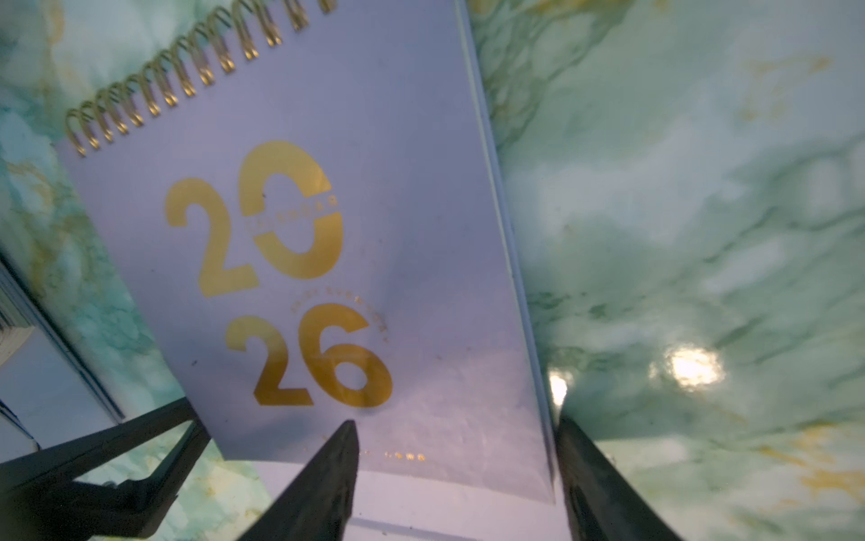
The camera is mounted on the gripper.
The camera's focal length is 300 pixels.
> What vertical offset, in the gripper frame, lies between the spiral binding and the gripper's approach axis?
Up by 9.5 centimeters
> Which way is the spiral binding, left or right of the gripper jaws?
Left
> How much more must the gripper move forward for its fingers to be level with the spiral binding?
About 4.1 centimeters
